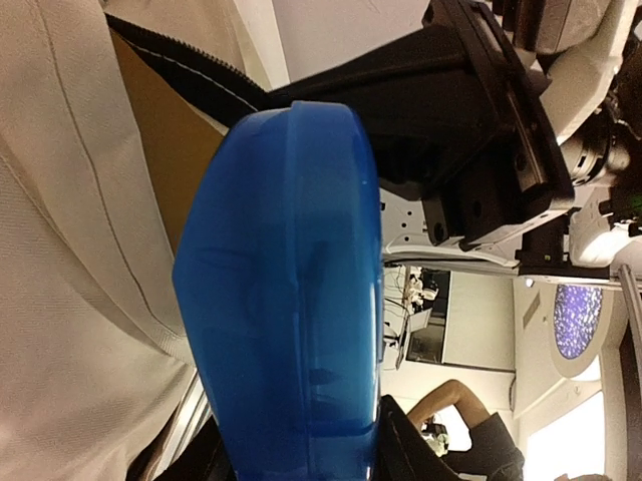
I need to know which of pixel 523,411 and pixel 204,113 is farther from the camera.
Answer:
pixel 523,411
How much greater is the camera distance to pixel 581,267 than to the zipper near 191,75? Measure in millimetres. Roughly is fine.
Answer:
about 229 mm
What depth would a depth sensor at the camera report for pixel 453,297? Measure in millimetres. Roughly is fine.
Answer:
about 5505 mm
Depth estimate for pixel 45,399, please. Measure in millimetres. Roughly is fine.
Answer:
about 100 mm
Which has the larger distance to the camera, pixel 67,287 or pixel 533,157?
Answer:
pixel 67,287
